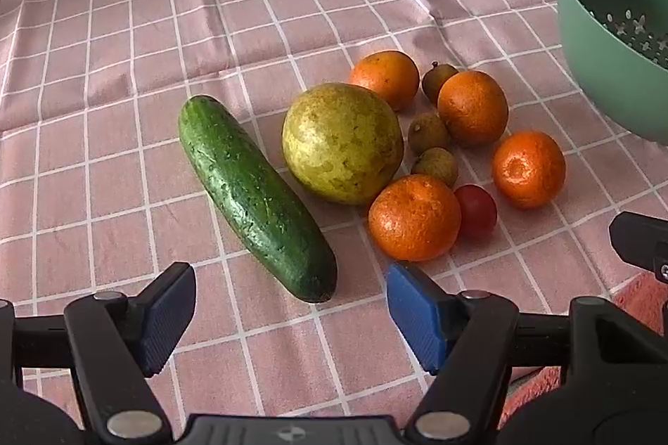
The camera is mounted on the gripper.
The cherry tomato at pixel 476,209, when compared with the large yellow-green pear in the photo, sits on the right.
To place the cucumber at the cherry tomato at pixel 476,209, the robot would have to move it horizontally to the right in the image.
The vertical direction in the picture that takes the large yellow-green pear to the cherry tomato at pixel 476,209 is down.
